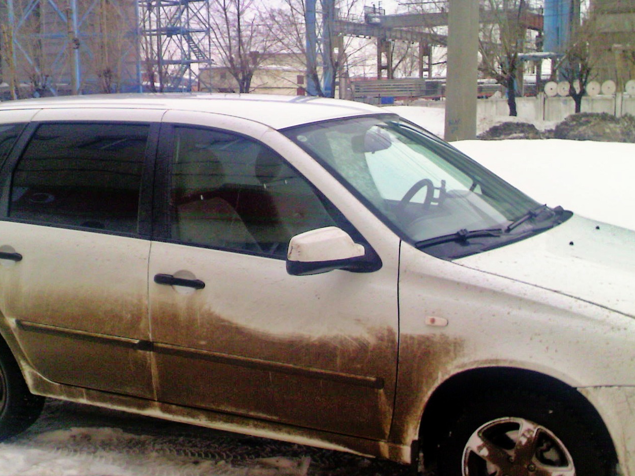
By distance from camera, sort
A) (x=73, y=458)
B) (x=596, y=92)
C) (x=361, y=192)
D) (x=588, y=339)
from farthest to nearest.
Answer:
(x=596, y=92)
(x=73, y=458)
(x=361, y=192)
(x=588, y=339)

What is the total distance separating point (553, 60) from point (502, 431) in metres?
20.4

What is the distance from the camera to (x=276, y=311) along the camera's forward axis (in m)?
3.58

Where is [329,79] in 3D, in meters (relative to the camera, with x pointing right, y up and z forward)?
(0.24, 3.08, 16.88)

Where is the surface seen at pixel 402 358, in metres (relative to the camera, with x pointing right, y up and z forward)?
(0.33, -0.47, 3.34)

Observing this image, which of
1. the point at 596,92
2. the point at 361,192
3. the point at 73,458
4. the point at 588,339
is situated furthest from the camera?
the point at 596,92

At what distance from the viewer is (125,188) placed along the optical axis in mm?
4052

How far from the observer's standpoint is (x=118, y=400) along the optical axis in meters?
4.05

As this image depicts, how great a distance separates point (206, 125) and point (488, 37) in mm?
20105

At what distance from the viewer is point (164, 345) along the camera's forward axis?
3.84 m

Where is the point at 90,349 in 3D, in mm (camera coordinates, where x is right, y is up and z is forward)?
(-1065, -523, 4052)

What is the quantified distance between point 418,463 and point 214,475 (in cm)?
109

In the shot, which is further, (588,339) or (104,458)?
(104,458)

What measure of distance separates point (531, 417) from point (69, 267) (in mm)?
2219

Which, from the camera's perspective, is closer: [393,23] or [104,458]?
[104,458]

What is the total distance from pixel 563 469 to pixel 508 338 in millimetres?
523

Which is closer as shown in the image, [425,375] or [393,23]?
[425,375]

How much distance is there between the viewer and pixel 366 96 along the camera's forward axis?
26.2 m

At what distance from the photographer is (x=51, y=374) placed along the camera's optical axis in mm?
4204

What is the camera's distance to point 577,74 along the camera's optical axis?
2157 cm

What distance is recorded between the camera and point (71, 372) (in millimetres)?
4144

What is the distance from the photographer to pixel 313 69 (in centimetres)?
1627

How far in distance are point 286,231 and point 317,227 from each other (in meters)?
0.15
